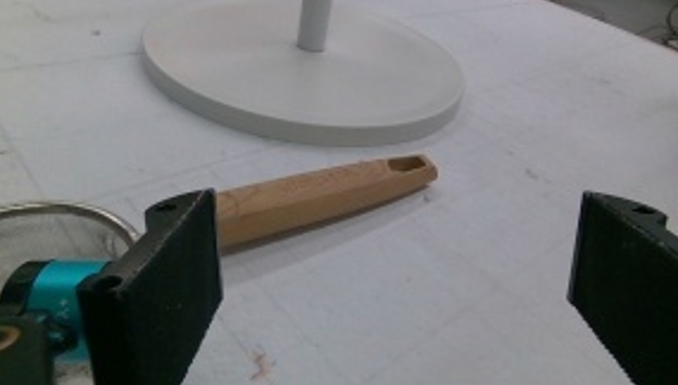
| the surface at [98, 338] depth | 7 cm |
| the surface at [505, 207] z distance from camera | 25 cm |
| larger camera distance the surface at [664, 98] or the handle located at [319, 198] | the surface at [664, 98] |
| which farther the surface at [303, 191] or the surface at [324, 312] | the surface at [303, 191] |
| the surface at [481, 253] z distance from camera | 22 cm |
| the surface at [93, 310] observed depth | 7 cm |
